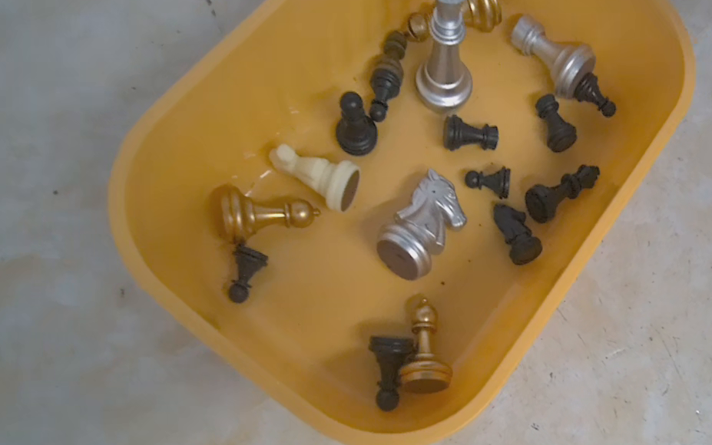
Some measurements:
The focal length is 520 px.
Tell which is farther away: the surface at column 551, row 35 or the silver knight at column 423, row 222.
the surface at column 551, row 35
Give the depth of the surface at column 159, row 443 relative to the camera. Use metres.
0.243 metres
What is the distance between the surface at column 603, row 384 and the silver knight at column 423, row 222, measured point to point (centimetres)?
12.1 centimetres
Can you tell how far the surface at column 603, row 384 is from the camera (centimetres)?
23.7 centimetres
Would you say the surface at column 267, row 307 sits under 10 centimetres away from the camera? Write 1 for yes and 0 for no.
0
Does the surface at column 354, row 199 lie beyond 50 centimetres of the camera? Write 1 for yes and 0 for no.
0
